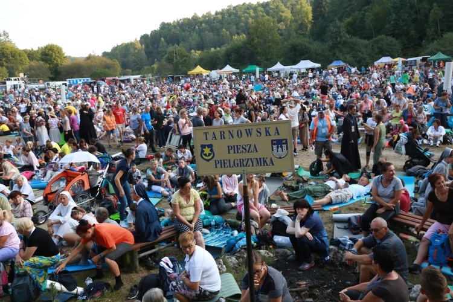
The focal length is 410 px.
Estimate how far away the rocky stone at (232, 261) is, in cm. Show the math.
Opposite edges: (226, 261), (238, 261)
Real span ≈ 17.1 cm
Span in the image = 238 - 226 = 12 px
Distance = focal length * real span / span in the image = 410 * 17.1 / 12 = 584.3 cm
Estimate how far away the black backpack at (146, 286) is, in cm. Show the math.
Opposite edges: (137, 295), (160, 280)
Real span ≈ 33.5 cm
Span in the image = sqrt((160 - 137)^2 + (295 - 280)^2) = 27 px
Distance = focal length * real span / span in the image = 410 * 33.5 / 27 = 508.7 cm
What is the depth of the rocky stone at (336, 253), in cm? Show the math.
Opposite edges: (337, 246), (337, 264)
Real span ≈ 24.2 cm
Span in the image = 264 - 246 = 18 px
Distance = focal length * real span / span in the image = 410 * 24.2 / 18 = 551.2 cm
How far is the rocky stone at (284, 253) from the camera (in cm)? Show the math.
Opposite edges: (274, 251), (292, 253)
Real span ≈ 26.0 cm
Span in the image = sqrt((292 - 274)^2 + (253 - 251)^2) = 18 px
Distance = focal length * real span / span in the image = 410 * 26.0 / 18 = 592.2 cm
